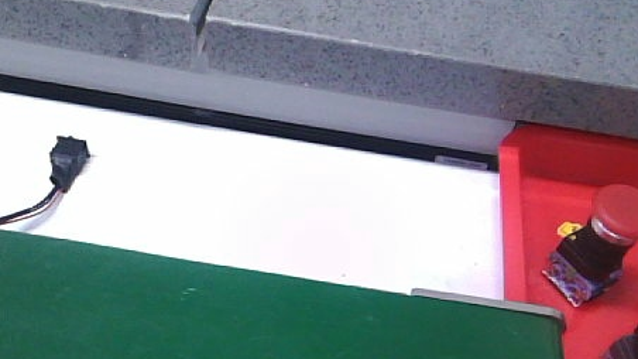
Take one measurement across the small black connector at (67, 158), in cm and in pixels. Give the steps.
True span ~ 3.7 cm
Edge pixels: (55, 186), (77, 138)
Span in the image = sqrt((77 - 55)**2 + (186 - 138)**2) = 53 px
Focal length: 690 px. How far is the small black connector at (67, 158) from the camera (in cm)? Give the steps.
Distance from the camera = focal length * true span / span in the image = 690 * 3.7 / 53 = 48.2 cm
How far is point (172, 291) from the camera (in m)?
0.34
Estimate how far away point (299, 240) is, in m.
0.46
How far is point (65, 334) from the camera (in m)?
0.33
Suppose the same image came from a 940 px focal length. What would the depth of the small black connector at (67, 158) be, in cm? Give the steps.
Distance from the camera = focal length * true span / span in the image = 940 * 3.7 / 53 = 65.6 cm
